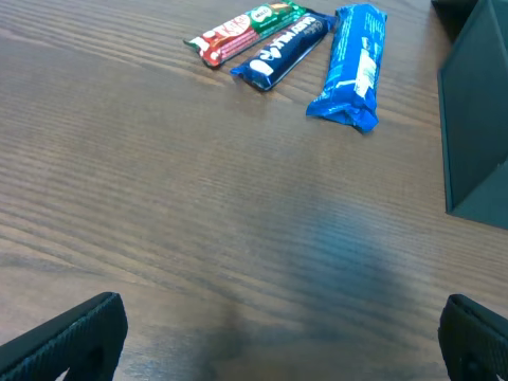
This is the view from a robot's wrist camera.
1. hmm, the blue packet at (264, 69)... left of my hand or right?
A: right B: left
B
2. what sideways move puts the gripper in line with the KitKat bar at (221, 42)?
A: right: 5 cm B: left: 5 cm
B
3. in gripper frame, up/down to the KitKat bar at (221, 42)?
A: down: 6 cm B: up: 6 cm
B
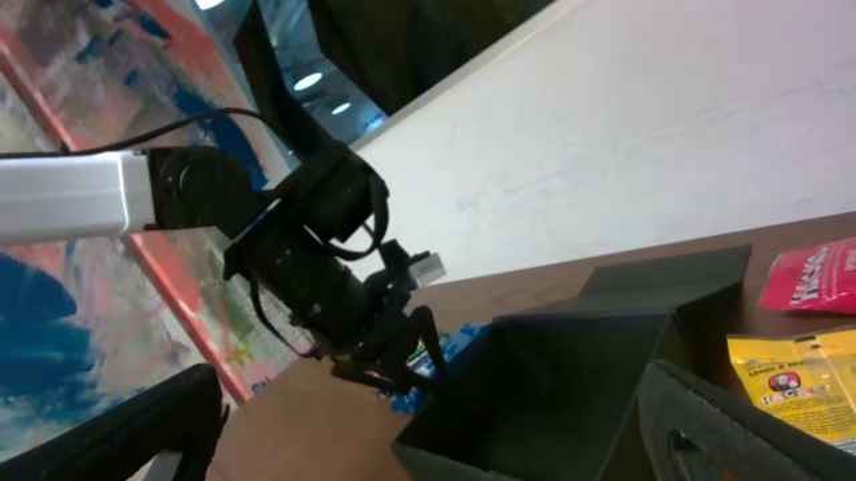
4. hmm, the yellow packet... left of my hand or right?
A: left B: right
B
